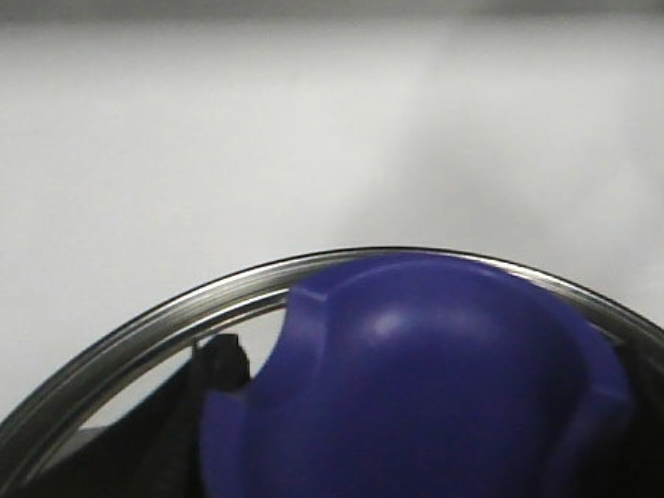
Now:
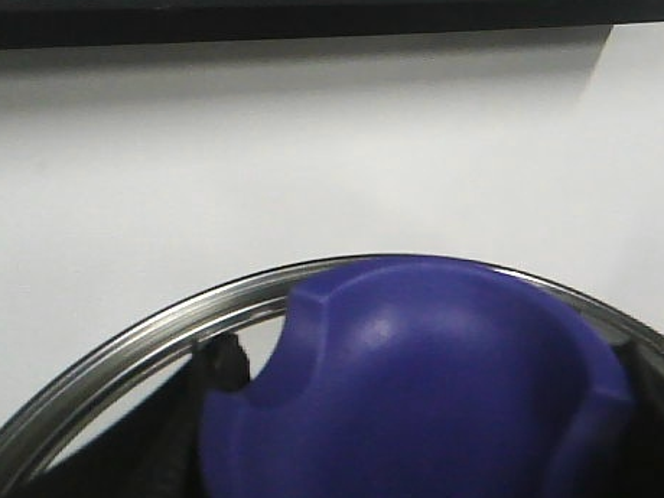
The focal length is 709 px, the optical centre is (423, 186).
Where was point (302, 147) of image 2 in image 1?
[527, 81]
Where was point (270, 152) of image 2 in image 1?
[496, 84]
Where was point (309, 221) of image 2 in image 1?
[523, 157]
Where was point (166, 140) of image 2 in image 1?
[402, 65]
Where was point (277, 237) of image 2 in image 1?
[491, 170]
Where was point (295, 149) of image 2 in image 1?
[520, 82]
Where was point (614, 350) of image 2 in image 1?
on the gripper
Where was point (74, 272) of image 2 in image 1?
[308, 185]
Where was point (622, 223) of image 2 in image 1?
out of view
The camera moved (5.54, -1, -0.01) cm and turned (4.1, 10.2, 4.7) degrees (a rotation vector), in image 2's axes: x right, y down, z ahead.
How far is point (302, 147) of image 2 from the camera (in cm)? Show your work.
Match in image 1: (527, 81)
Lens distortion: small
Corrected for the turn = (527, 81) rotated by (-4.1, -10.2, -4.7) degrees = (393, 130)
Shift in x = 393 - 302 = 91 px
Pixels from centre = 393 - 423 = -30 px
Depth = (focal length · move right - pixels from centre · move ahead) / shift = (709 · 5.54 - (-30) · (-0.01)) / 91 = (3927.86 - 0.3) / 91 = 3927.56 / 91 = 43.2 cm
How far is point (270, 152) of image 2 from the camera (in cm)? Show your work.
Match in image 1: (496, 84)
Lens distortion: small
Corrected for the turn = (496, 84) rotated by (-4.1, -10.2, -4.7) degrees = (363, 135)
Shift in x = 363 - 270 = 93 px
Pixels from centre = 363 - 423 = -60 px
Depth = (focal length · move right - pixels from centre · move ahead) / shift = (709 · 5.54 - (-60) · (-0.01)) / 93 = (3927.86 - 0.6) / 93 = 3927.26 / 93 = 42.2 cm
